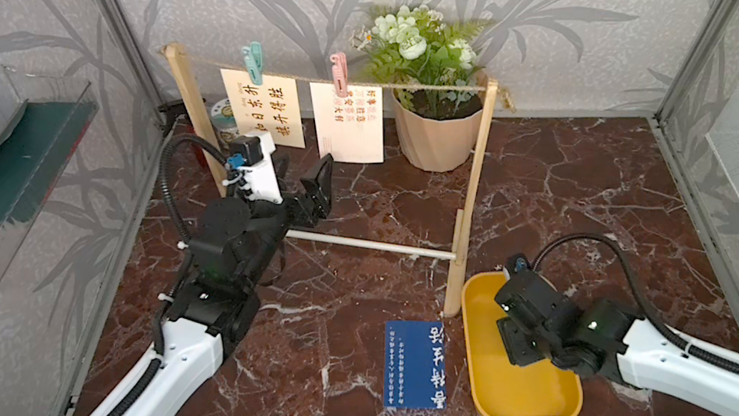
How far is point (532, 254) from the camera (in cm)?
99.6
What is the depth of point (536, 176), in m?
1.11
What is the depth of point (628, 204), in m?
1.08
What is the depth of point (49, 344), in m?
0.87
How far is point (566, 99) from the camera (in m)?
1.25
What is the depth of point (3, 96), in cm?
77.2
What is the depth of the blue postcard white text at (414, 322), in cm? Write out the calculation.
True span ≈ 10.2 cm
Endpoints: (385, 321), (444, 322)
Span in pixels = √((444 − 385)² + (322 − 321)²) = 59 px
Focal length ≈ 530 px
Depth = focal length × true span / span in pixels = 530 × 10.2 / 59 = 91.6 cm
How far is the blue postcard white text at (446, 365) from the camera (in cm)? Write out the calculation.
True span ≈ 13.6 cm
Endpoints: (444, 322), (447, 408)
Span in pixels = √((447 − 444)² + (408 − 322)²) = 86 px
Depth = focal length × true span / span in pixels = 530 × 13.6 / 86 = 83.8 cm
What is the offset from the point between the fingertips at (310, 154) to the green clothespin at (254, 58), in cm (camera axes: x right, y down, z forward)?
-5.4, -11.7, -9.9
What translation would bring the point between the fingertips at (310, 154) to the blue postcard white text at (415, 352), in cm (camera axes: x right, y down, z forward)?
15.5, 32.8, 13.1
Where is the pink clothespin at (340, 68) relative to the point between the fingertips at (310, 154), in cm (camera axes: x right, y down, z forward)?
5.4, -10.2, -11.2
